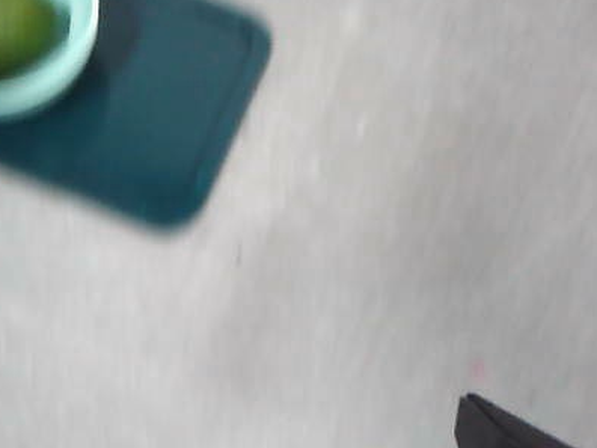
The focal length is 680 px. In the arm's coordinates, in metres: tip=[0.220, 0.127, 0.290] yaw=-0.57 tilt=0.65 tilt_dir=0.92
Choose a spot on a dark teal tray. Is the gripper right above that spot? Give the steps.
Dark teal tray: at (139, 136)
Spot straight below the gripper: (175, 435)
Offset right in the picture ~ -0.026 m
Offset up in the picture ~ 0.176 m
Picture right, in the arm's axes = (cos(yaw), sin(yaw)) = (cos(-0.57), sin(-0.57)) = (0.842, -0.540)
Picture up, in the arm's axes = (-sin(yaw), cos(yaw)) = (0.540, 0.842)
Move = offset right * picture right + offset up * picture up = -0.026 * (0.842, -0.540) + 0.176 * (0.540, 0.842) = (0.073, 0.162) m
New position = tip + move = (0.220, 0.127) + (0.073, 0.162) = (0.293, 0.289) m
Length of the move = sqrt(0.073**2 + 0.162**2) = 0.178 m
Lined up (within 0.02 m)? 0.178 >= 0.02, so no
